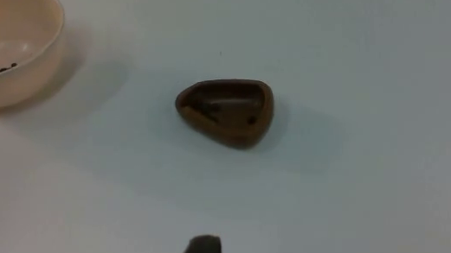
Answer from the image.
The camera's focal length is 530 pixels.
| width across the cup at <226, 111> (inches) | 3.5 |
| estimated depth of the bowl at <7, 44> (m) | 0.573 |
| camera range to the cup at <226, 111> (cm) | 51.1 |
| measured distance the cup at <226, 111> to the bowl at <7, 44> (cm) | 25.7 |
